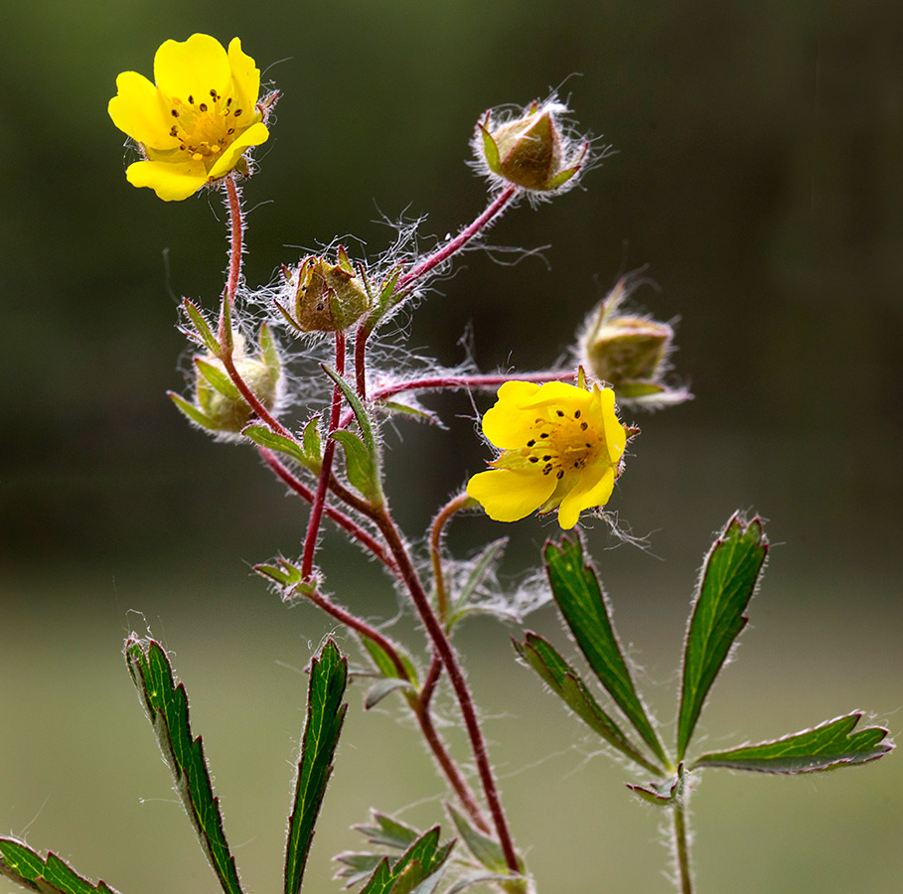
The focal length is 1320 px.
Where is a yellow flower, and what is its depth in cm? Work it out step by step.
Pixel: (190, 115)
Edges: (146, 185), (237, 38)
Size in pixels = sqrt((237 - 146)^2 + (185 - 38)^2) = 173 px
Actual size ≈ 1.6 cm
Depth = focal length * actual size / size in pixels = 1320 * 1.6 / 173 = 12.2 cm
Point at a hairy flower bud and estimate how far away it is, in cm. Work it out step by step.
Pixel: (628, 351)
Edges: (598, 306), (663, 401)
Size in pixels = sqrt((663 - 598)^2 + (401 - 306)^2) = 115 px
Actual size ≈ 1.3 cm
Depth = focal length * actual size / size in pixels = 1320 * 1.3 / 115 = 14.9 cm
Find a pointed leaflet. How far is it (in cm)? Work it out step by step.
Pixel: (717, 616)
Edges: (677, 759), (753, 519)
Size in pixels = sqrt((753 - 677)^2 + (759 - 519)^2) = 252 px
Actual size ≈ 2.4 cm
Depth = focal length * actual size / size in pixels = 1320 * 2.4 / 252 = 12.6 cm
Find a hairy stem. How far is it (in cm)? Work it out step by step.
Pixel: (456, 682)
Edges: (381, 507), (519, 873)
Size in pixels = sqrt((519 - 381)^2 + (873 - 507)^2) = 391 px
Actual size ≈ 3.3 cm
Depth = focal length * actual size / size in pixels = 1320 * 3.3 / 391 = 11.1 cm
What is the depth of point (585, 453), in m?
0.11
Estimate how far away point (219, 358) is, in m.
0.11
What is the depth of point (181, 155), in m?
0.12
